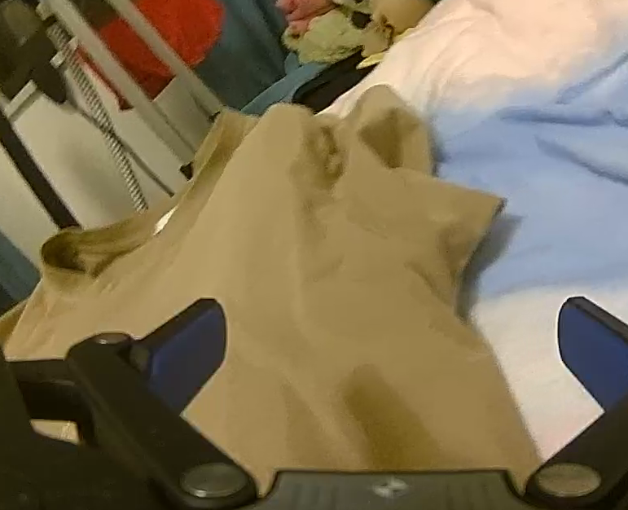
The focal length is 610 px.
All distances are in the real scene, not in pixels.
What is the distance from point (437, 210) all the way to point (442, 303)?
3.9cm

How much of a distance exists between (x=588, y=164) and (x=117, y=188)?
161.5 cm

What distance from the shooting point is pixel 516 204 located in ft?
0.77

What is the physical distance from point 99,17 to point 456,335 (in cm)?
104.9

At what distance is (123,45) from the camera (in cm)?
106.1

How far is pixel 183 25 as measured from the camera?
1.03 m

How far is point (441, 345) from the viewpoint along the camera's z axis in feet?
0.64

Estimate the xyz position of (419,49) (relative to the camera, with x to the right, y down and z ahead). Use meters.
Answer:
(0.071, -0.141, 0.395)

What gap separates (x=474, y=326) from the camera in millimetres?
209

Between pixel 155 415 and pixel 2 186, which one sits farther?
pixel 2 186

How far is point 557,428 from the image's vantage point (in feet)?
0.52

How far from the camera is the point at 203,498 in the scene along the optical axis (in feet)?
0.20

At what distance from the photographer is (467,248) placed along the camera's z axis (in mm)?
220

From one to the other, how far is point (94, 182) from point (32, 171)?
0.65m

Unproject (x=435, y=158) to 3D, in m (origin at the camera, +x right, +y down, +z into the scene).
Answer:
(0.060, -0.047, 0.290)

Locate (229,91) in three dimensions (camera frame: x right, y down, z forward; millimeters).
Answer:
(-198, -366, 1332)

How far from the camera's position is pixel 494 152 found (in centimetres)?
26.6

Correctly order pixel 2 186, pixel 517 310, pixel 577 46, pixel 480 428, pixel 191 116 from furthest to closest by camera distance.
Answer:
pixel 2 186
pixel 191 116
pixel 577 46
pixel 517 310
pixel 480 428

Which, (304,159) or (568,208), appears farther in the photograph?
(304,159)

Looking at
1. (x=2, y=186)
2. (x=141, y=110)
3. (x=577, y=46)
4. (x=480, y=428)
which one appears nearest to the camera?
(x=480, y=428)

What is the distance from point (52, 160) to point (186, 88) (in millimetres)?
759

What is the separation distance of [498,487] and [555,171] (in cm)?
20.2

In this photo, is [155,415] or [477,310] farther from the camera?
[477,310]
